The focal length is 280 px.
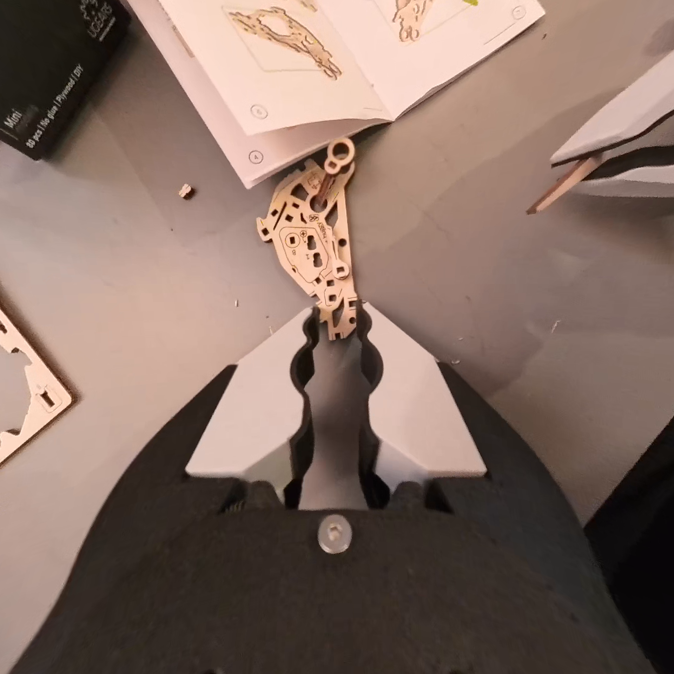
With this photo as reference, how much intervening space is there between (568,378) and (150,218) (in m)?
0.24

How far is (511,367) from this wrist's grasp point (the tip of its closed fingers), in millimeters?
97

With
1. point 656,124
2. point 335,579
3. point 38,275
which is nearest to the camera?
point 335,579

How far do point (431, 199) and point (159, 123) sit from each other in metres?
0.16

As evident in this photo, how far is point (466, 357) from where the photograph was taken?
150mm

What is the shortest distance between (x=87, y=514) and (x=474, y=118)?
0.31m

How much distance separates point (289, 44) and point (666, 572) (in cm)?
30.7

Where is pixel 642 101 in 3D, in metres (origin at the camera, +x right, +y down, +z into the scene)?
(0.100, -0.077, 0.093)

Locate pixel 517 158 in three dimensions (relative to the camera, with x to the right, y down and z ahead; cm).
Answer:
(9.4, -9.3, 14.7)

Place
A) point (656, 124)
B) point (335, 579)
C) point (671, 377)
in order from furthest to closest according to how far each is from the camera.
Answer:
point (671, 377), point (656, 124), point (335, 579)

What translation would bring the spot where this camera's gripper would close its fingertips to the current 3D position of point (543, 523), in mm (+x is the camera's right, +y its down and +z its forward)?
(39, 51, -98)

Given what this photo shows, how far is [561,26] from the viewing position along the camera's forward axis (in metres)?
0.14

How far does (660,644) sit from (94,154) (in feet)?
1.25

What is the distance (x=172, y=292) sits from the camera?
0.16m

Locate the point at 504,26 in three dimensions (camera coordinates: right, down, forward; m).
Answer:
(0.086, -0.158, 0.144)

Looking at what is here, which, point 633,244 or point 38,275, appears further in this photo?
point 38,275

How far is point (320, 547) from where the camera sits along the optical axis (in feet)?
0.16

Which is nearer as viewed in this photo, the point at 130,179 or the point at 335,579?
the point at 335,579

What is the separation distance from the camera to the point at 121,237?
162 millimetres

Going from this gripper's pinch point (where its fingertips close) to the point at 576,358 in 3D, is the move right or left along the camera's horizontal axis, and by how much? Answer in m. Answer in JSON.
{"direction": "right", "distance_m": 0.124}

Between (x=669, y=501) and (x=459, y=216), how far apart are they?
179 mm

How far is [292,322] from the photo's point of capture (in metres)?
0.12

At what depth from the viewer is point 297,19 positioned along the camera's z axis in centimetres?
13.5

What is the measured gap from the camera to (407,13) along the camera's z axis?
14.7 cm

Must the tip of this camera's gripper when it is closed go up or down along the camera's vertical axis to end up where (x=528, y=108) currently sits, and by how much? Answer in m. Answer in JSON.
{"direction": "up", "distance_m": 0.103}

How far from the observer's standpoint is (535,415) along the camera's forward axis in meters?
0.15
